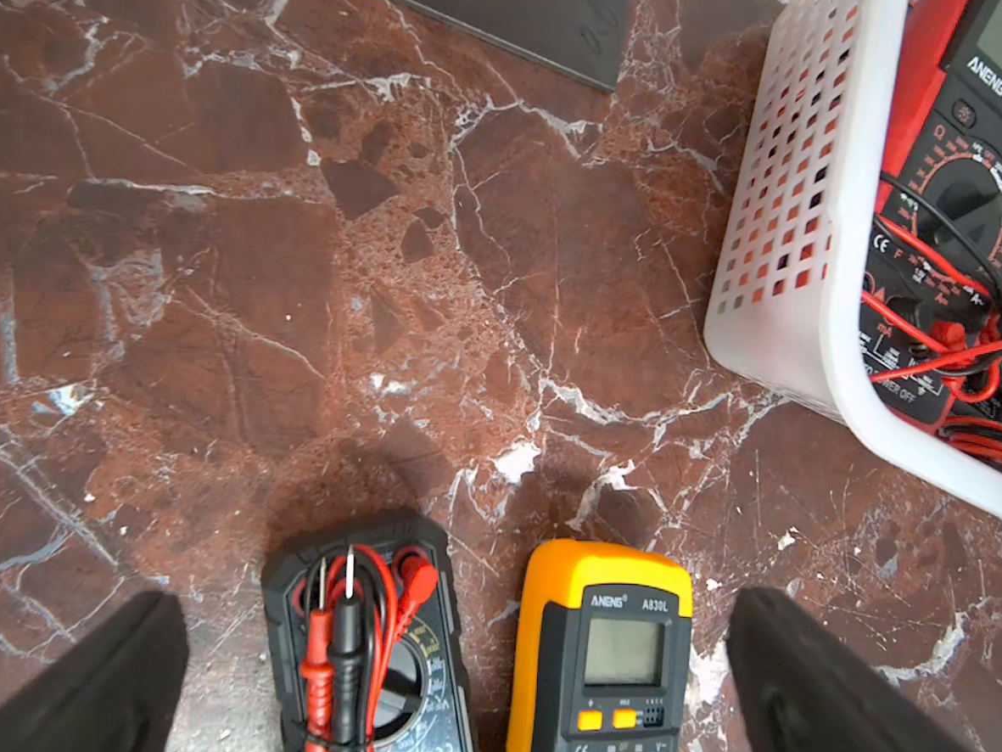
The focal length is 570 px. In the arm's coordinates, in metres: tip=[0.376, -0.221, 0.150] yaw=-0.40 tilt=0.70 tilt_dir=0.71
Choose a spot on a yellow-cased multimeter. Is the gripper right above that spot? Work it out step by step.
Yellow-cased multimeter: at (603, 640)
Spot straight below the gripper: (331, 486)
Offset right in the image ≈ 0.099 m
Offset up in the image ≈ -0.054 m
Image right, in the arm's axes = (cos(yaw), sin(yaw)) = (cos(-0.40), sin(-0.40)) = (0.921, -0.389)
Image up, in the arm's axes = (-sin(yaw), cos(yaw)) = (0.389, 0.921)
Move = offset right * image right + offset up * image up = 0.099 * (0.921, -0.389) + (-0.054) * (0.389, 0.921) = (0.070, -0.088) m
Target = tip + move = (0.376, -0.221) + (0.070, -0.088) = (0.446, -0.309) m
Distance to move = sqrt(0.070^2 + (-0.088)^2) = 0.112 m
Lined up (within 0.02 m)? 0.112 >= 0.02, so no
